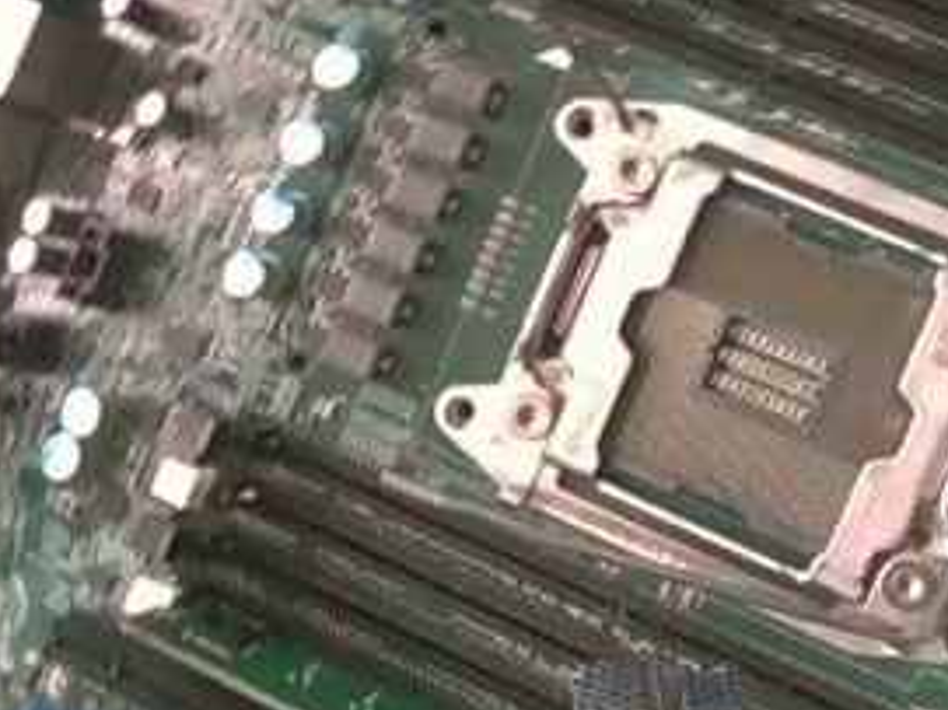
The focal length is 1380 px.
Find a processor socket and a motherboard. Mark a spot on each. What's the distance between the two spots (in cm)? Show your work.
Processor socket: at (778, 365), depth: about 23.7 cm
Motherboard: at (617, 211), depth: about 24.3 cm
Offset in the image plane: about 3.8 cm
Depth offset = 24.3 - 23.7 = 0.6 cm
Straight-line distance = sqrt(offset in the image plane^2 + depth offset^2) = sqrt(3.8^2 + 0.6^2) = 3.8 cm
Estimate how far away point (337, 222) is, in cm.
25.4
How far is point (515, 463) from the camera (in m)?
0.244
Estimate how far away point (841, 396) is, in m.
0.234
